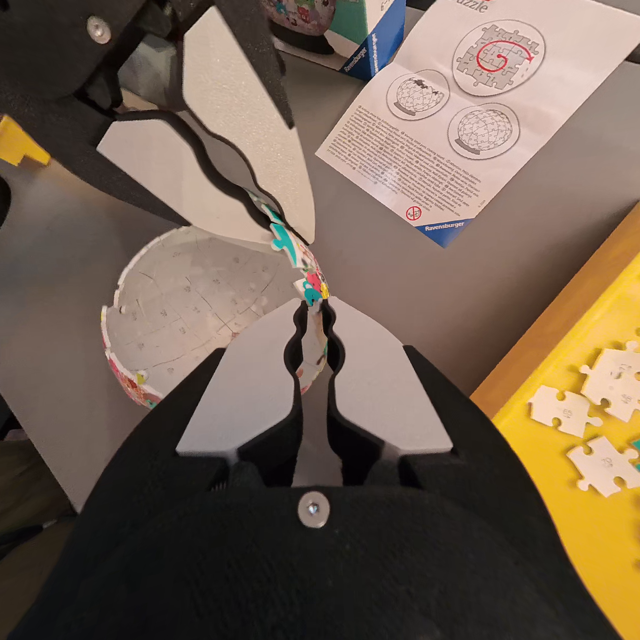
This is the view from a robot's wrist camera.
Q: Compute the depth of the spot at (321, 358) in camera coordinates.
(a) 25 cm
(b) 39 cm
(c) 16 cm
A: (c) 16 cm
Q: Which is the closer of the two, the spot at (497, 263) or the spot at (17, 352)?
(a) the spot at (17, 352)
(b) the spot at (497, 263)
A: (b) the spot at (497, 263)
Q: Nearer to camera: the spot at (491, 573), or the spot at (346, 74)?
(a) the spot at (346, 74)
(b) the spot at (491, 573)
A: (b) the spot at (491, 573)
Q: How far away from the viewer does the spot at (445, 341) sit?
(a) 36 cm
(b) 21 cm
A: (b) 21 cm
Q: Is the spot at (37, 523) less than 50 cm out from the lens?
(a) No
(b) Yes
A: (b) Yes
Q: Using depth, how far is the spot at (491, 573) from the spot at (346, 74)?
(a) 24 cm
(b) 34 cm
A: (b) 34 cm
